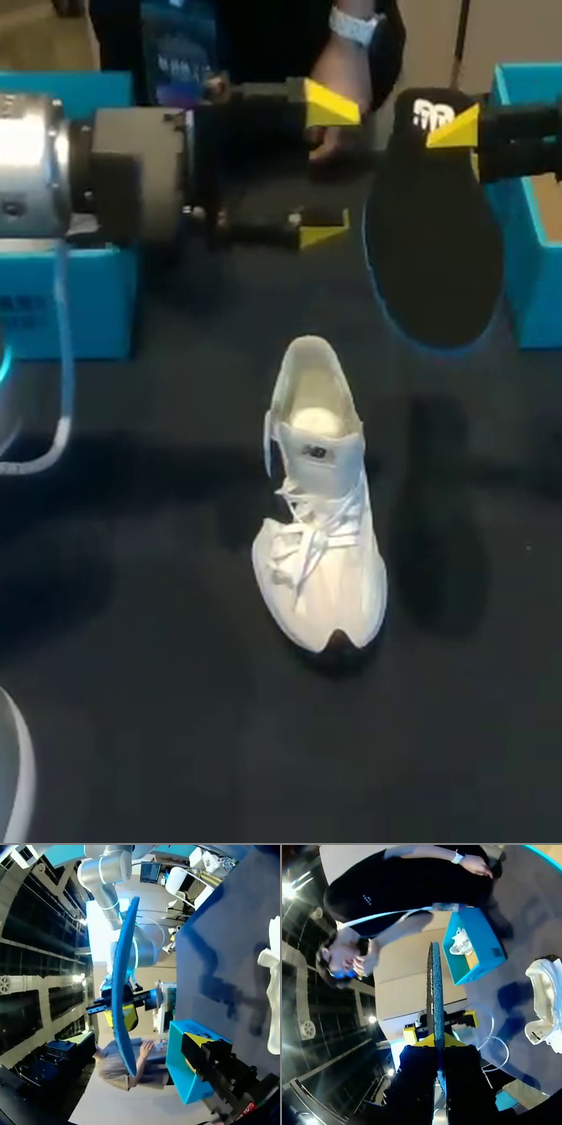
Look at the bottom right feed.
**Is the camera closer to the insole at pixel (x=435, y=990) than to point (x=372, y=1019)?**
Yes

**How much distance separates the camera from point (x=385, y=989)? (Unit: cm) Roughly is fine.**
209

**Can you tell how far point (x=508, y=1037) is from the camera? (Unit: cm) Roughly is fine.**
47

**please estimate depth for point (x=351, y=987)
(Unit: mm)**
4872

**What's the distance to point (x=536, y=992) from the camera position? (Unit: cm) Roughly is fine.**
22

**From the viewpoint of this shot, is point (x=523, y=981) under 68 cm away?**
Yes

